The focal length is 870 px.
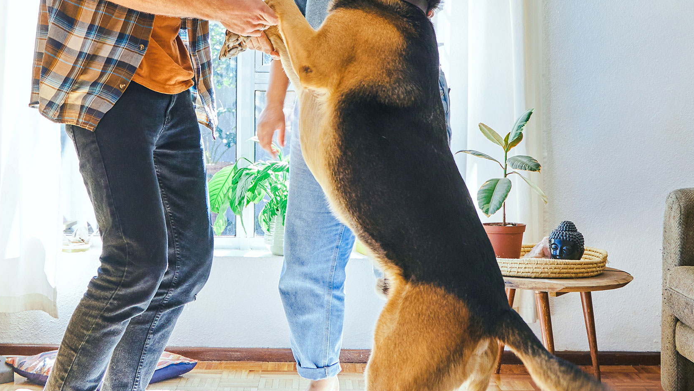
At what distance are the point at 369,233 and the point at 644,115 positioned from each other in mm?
2196

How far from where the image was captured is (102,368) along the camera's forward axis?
6.21 ft

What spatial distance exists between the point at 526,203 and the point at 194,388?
1.38 m

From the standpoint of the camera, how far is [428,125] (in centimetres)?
168

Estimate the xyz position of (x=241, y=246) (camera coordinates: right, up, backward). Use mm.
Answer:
(-443, -205, -3683)

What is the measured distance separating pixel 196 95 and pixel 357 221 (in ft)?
2.10

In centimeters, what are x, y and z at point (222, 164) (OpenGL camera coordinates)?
(-53, 14, -372)

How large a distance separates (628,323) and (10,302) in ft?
7.87

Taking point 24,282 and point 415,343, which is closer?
point 415,343

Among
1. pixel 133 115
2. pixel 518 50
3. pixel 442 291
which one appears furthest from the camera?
pixel 518 50

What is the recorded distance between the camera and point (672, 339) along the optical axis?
270 centimetres

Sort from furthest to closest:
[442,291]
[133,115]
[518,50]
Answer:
[518,50], [133,115], [442,291]

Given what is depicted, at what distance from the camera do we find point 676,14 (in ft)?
11.2

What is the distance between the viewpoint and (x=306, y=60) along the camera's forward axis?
1.64 meters

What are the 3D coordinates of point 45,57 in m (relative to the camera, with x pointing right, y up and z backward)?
(-0.63, 0.29, -1.81)

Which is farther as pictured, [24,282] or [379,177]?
[24,282]

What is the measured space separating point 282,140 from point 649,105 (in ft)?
5.75

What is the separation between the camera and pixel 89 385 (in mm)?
1892

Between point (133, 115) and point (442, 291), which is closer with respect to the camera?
point (442, 291)

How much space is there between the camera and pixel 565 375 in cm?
148

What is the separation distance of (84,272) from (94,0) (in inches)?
75.7

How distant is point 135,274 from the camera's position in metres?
1.83

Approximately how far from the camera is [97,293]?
186 cm
